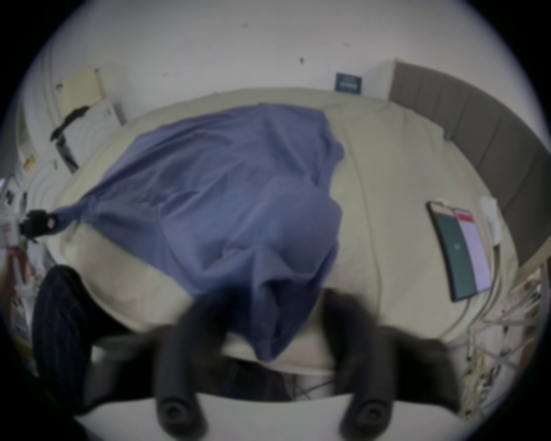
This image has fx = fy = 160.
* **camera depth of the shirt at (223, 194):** 20.5 cm
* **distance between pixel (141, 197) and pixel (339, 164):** 33.5 cm
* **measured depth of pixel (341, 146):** 26.5 cm
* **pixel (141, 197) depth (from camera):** 21.2 cm
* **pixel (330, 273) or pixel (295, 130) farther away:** pixel (295, 130)
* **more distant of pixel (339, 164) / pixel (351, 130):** pixel (351, 130)
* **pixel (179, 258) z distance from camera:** 15.0 cm
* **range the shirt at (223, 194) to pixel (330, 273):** 15.9 cm
